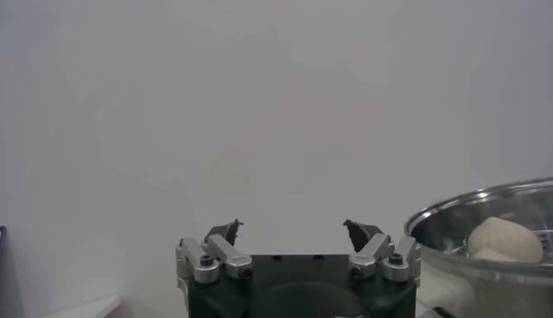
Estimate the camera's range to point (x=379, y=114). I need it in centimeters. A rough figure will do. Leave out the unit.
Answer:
66
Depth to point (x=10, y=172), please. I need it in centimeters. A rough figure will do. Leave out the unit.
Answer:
71
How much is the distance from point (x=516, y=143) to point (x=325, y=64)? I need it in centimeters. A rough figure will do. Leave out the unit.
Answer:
46
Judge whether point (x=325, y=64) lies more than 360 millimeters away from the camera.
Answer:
Yes.
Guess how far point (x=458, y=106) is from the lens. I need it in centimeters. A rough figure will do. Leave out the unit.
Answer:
64
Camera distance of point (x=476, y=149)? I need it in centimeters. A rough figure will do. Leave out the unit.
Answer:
63
